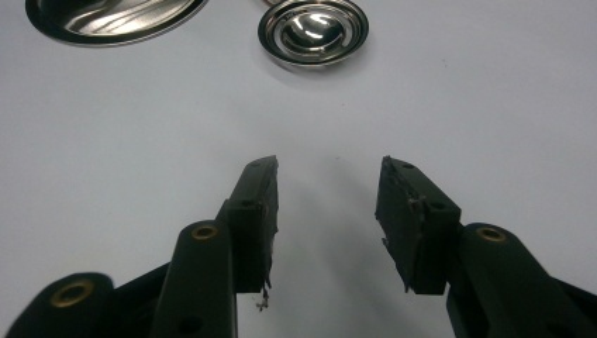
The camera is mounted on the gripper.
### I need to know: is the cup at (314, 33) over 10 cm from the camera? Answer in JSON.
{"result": true}

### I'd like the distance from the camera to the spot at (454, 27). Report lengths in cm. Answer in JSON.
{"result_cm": 22.4}

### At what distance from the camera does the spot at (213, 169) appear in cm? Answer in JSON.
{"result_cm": 17.1}

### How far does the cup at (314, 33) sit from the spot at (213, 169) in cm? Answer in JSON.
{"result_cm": 11.3}

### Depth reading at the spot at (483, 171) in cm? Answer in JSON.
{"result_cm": 17.0}

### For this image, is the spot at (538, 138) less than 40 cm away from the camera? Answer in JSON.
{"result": true}

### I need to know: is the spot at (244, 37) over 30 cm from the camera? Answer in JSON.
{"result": false}

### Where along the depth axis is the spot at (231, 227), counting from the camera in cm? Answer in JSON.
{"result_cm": 7.4}

